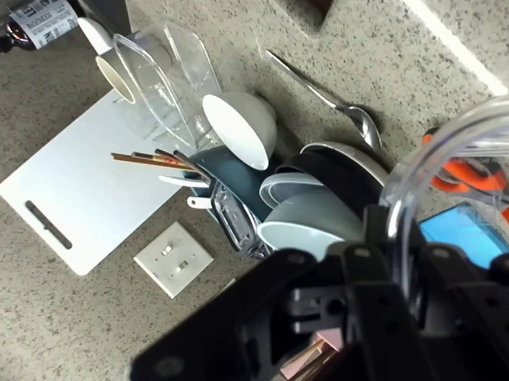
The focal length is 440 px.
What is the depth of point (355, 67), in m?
0.422
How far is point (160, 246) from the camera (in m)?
0.910
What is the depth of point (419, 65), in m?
0.363
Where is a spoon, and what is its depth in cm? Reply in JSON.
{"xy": [354, 111], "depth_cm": 46.1}
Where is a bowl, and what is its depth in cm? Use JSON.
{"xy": [238, 113], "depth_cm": 55.2}
